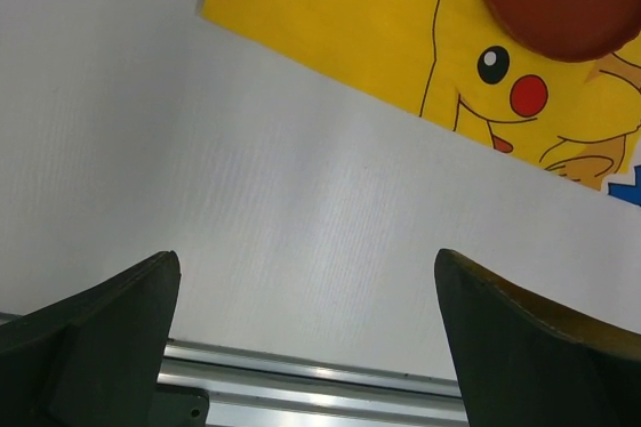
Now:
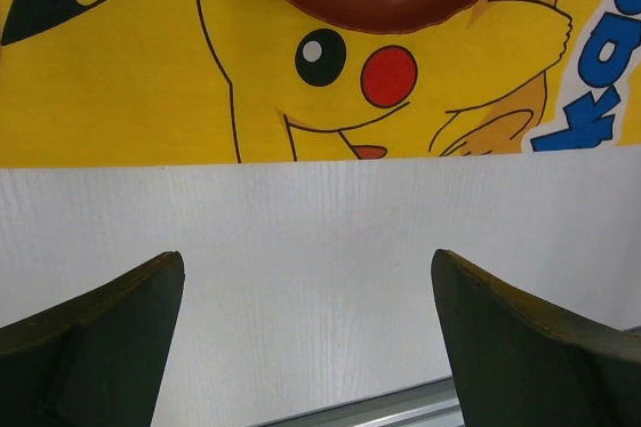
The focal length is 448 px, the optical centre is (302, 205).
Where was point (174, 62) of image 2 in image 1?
[410, 31]
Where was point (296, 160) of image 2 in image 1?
[454, 130]
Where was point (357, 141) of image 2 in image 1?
[496, 132]
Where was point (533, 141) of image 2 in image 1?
[609, 184]
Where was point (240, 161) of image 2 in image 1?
[420, 115]
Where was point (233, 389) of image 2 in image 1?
[338, 315]
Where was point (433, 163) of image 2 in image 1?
[539, 173]
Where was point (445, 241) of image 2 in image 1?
[531, 244]
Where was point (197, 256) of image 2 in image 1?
[364, 176]
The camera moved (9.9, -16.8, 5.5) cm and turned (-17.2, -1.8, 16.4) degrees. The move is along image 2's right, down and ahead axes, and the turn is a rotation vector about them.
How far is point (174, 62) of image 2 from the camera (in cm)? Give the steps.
Match in image 1: (410, 31)
Lens distortion: small
With the camera's turn undone = (410, 31) rotated by (17.2, 1.8, -16.4) degrees = (361, -184)
Disparity in y = -184 - 62 = -246 px
Pixels from centre = -184 - 205 = -389 px
Depth = (focal length * move down - pixels from centre * move ahead) / disparity = (448 * (-16.8) - (-389) * 5.5) / (-246) = (-7526.4 - (-2139.5)) / (-246) = -5386.9 / (-246) = 21.9 cm
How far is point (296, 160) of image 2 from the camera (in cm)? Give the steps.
Match in image 1: (454, 130)
Lens distortion: small
With the camera's turn undone = (454, 130) rotated by (17.2, 1.8, -16.4) degrees = (437, -70)
Disparity in y = -70 - 160 = -230 px
Pixels from centre = -70 - 205 = -275 px
Depth = (focal length * move down - pixels from centre * move ahead) / disparity = (448 * (-16.8) - (-275) * 5.5) / (-230) = (-7526.4 - (-1512.5)) / (-230) = -6013.9 / (-230) = 26.1 cm
